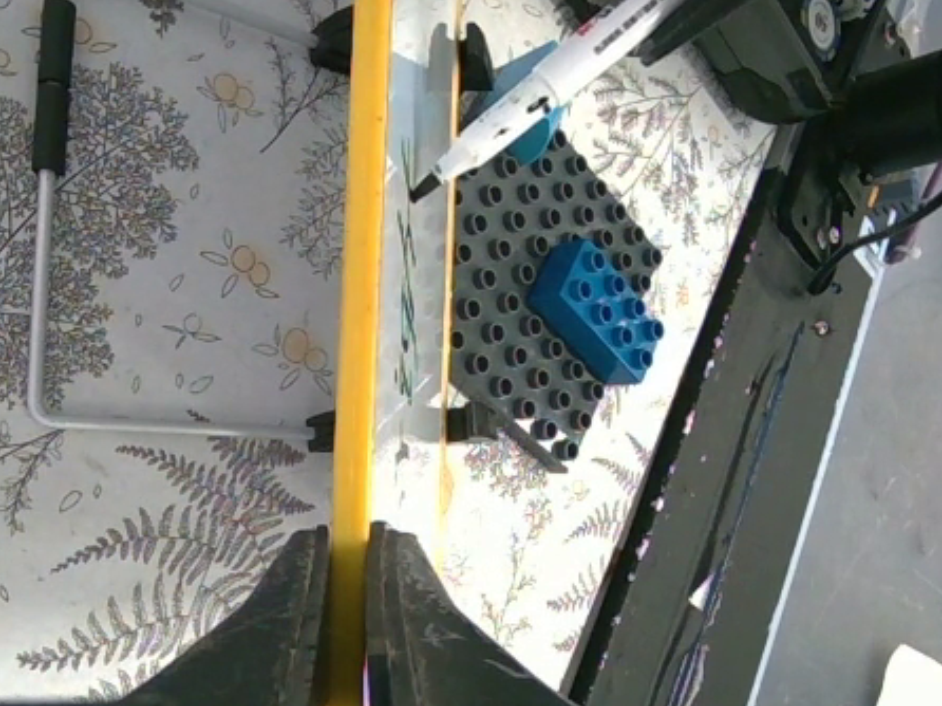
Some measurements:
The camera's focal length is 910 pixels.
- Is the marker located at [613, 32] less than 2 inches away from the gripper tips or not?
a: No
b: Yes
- a
